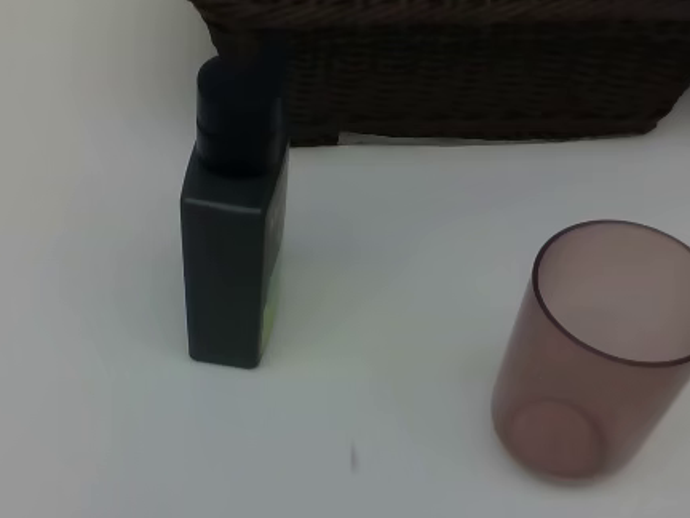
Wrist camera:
> To place the mauve cup at the dark brown basket @ column 401, row 53, which direction across the image would it travel, left or right?
left
> Is the mauve cup less than 9 cm wide? Yes or no?
yes
> For the bottle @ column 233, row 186, the stationary target, which direction must the mauve cup be moved horizontally in the image?
left
> With the dark brown basket @ column 401, row 53 as the fixed target, is the bottle moved down or up in the image?
up
> For reaching the mauve cup, does the bottle go up or down in the picture?
down
